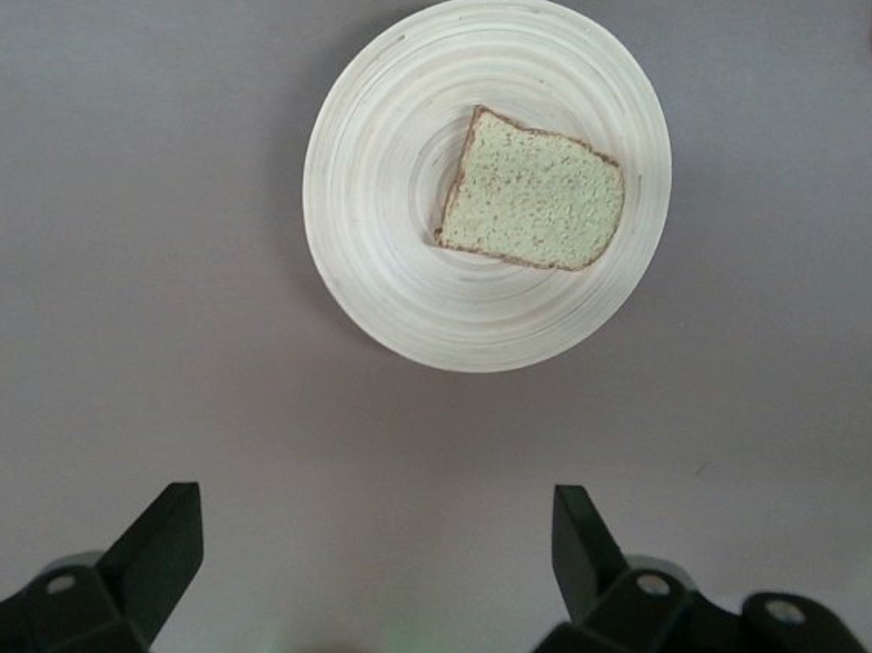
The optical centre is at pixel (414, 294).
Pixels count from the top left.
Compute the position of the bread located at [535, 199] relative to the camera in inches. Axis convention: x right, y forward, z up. (3.9, 19.3, 3.1)
